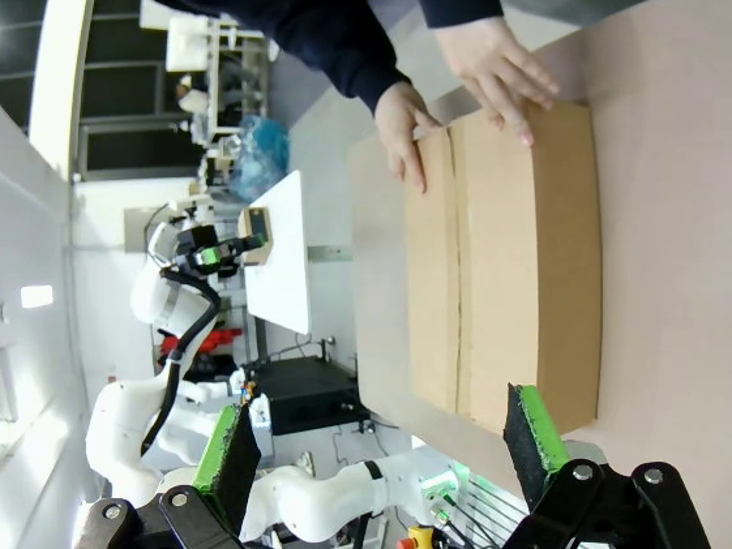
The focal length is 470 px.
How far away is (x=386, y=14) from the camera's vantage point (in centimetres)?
253.5

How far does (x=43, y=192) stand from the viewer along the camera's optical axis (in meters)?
3.916

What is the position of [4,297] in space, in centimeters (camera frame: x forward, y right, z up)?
(274.3, -261.1, -13.7)

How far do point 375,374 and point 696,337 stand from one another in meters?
0.738

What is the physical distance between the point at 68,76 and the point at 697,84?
650.1 cm

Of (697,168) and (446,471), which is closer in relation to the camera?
(697,168)

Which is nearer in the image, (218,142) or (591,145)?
(591,145)

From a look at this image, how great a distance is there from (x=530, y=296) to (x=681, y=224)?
0.548 ft

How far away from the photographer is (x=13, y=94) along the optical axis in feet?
14.834

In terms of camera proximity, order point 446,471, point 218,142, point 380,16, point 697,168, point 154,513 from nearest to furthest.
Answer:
point 154,513 < point 697,168 < point 446,471 < point 380,16 < point 218,142

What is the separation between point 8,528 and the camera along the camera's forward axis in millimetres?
2008

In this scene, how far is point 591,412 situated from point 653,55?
1.267 feet

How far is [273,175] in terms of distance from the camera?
4.266 m

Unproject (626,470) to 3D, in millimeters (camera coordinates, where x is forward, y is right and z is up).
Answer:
(437, 288, -211)

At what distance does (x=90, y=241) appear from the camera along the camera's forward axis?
199.39 inches

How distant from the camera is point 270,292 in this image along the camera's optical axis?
2.049 metres

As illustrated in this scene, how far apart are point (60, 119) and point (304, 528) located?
235.17 inches

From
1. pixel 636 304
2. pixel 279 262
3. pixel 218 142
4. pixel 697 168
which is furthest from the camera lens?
pixel 218 142

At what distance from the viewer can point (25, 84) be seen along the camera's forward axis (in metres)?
4.589

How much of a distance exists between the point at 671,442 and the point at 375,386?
70.9 cm

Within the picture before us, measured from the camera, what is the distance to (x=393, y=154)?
2.080 feet

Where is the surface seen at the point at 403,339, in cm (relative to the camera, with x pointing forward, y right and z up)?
(89.3, 7.2, -12.3)

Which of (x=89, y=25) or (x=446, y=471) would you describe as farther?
(x=89, y=25)
